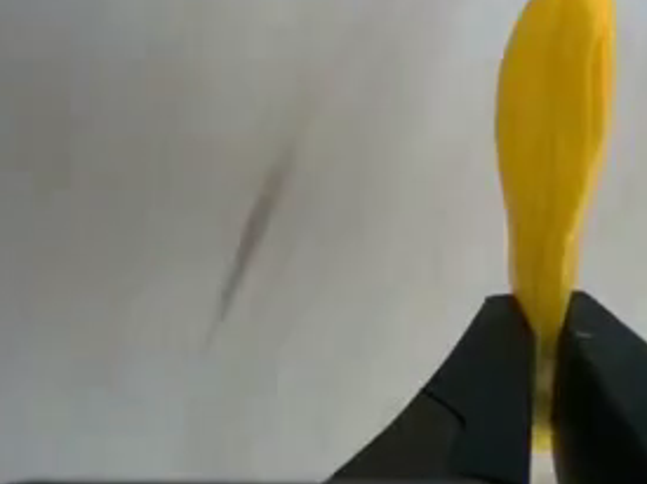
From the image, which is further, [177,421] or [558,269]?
[177,421]

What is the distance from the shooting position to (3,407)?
0.13 meters

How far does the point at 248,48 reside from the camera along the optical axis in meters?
0.12

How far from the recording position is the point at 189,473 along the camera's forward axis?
0.15 metres

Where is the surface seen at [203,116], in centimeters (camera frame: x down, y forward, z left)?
(-2.0, 12.5, 1.9)

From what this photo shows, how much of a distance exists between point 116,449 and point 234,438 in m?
0.02

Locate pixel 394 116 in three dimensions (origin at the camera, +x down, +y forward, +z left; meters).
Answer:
(-0.023, 0.140, -0.013)

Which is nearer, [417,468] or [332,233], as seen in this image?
[417,468]

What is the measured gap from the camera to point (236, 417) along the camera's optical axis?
0.15 m

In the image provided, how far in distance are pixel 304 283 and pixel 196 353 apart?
2.3 centimetres

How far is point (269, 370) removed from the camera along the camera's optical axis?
0.15 meters

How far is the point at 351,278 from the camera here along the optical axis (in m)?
0.15

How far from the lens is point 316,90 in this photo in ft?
0.43

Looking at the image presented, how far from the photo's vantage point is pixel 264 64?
12.6 centimetres

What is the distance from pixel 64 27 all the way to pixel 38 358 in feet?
0.17

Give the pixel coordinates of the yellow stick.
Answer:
(551, 111)

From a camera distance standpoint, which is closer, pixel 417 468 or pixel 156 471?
pixel 417 468

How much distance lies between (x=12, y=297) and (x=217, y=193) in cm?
3.4
